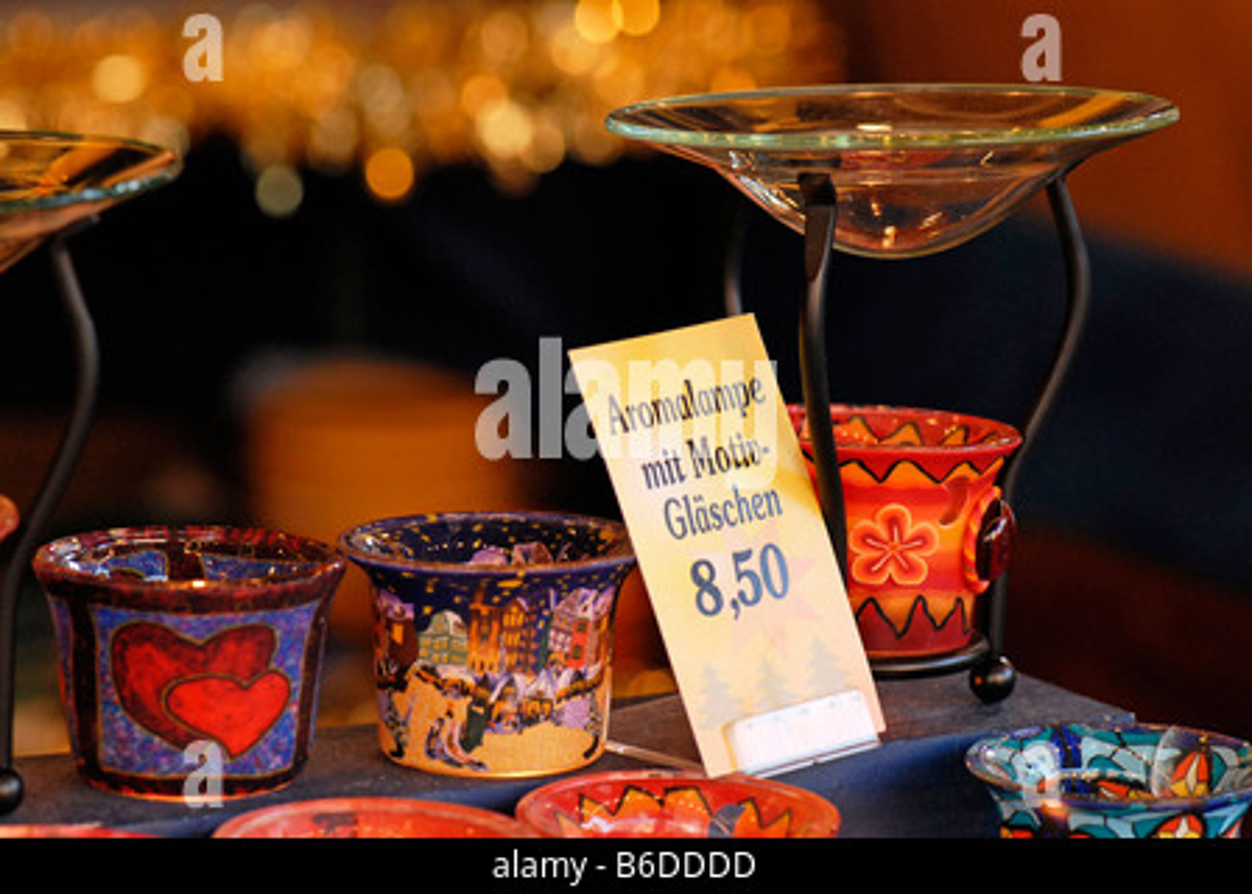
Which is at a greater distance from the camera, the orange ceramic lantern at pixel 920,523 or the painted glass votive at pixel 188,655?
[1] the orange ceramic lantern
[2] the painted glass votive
1
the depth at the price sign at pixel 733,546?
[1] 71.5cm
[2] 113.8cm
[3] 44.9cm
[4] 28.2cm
1
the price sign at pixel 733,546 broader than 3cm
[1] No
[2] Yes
2
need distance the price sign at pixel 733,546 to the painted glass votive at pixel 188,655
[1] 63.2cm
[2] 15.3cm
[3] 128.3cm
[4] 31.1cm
2
